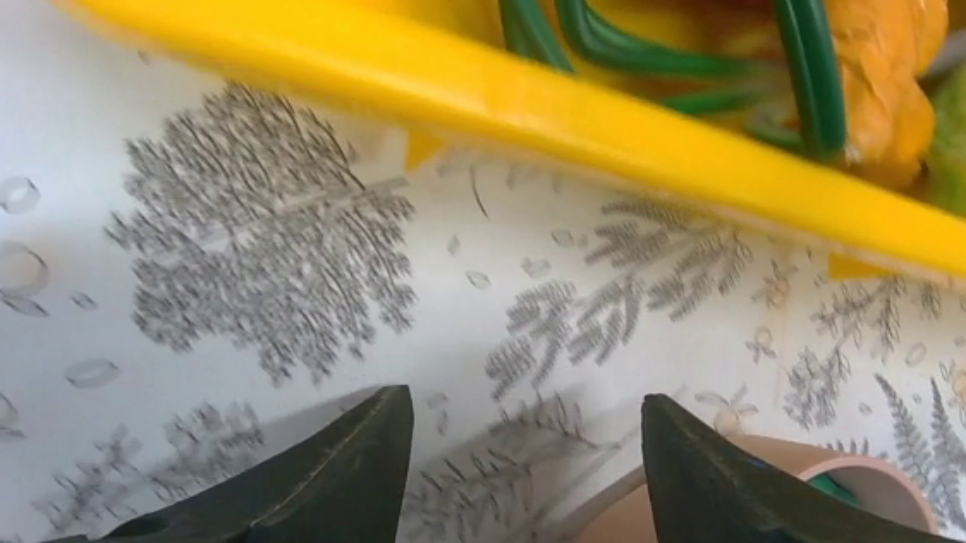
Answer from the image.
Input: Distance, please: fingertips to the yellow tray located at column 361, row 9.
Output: 89 mm
